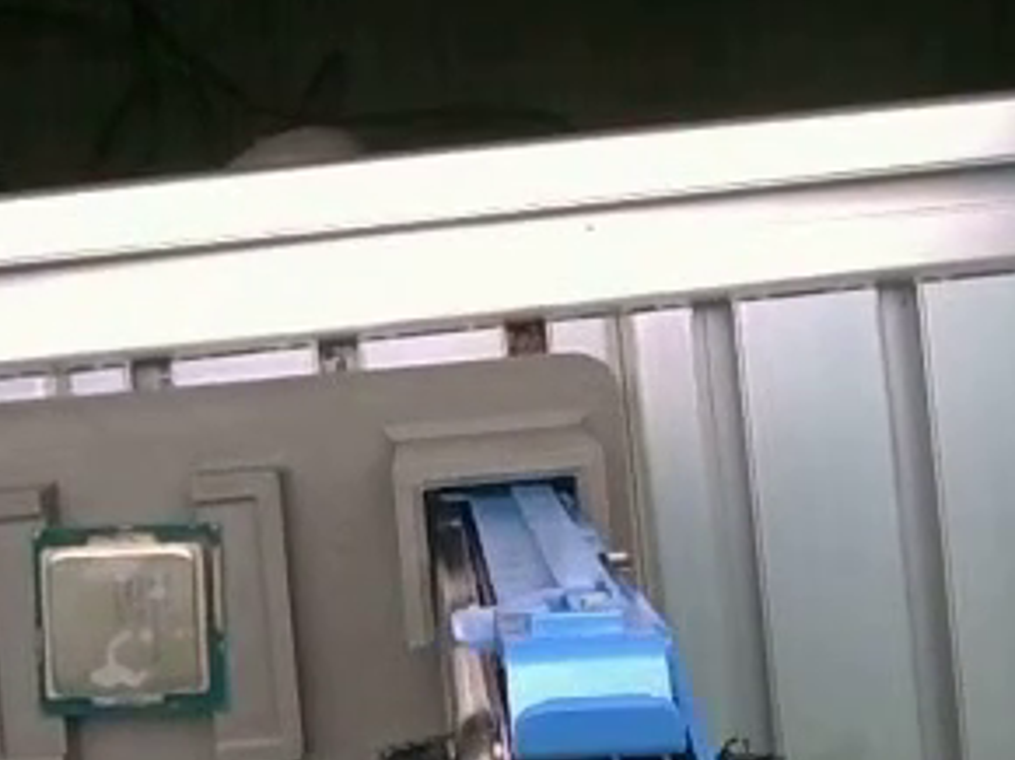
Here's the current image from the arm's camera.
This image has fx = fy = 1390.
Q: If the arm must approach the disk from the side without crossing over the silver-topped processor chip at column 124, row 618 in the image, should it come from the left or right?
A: Right.
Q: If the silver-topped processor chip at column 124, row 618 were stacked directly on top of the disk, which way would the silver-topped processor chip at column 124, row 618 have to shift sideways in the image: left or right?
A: Right.
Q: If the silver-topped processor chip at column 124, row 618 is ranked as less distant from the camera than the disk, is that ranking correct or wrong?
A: Wrong.
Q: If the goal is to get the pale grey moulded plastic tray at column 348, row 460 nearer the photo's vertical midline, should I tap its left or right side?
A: Left.
